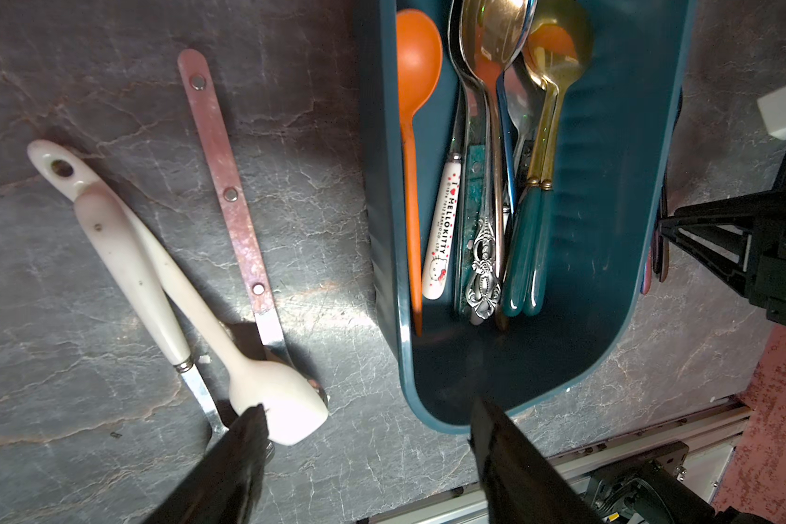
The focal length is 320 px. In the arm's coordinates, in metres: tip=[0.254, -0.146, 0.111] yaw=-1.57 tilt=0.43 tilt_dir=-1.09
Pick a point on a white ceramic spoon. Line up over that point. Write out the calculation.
White ceramic spoon: pixel (267, 382)
Spot straight below the gripper: (307, 289)
Gap right in the image ≈ -0.027 m
Gap up in the image ≈ -0.034 m
Image right, in the arm's axes = (cos(yaw), sin(yaw)) = (cos(-1.57), sin(-1.57)) = (0.001, -1.000)
Image up, in the arm's axes = (-sin(yaw), cos(yaw)) = (1.000, 0.001)
Move = gap right × image right + gap up × image up = -0.027 × (0.001, -1.000) + (-0.034) × (1.000, 0.001) = (-0.034, 0.027) m
Goal = tip + move = (0.254, -0.146) + (-0.034, 0.027) = (0.220, -0.119) m
Distance to move = √((-0.034)² + 0.027²) = 0.043 m
Lined up to begin with (within 0.02 m)? 0.043 ≥ 0.02, so no
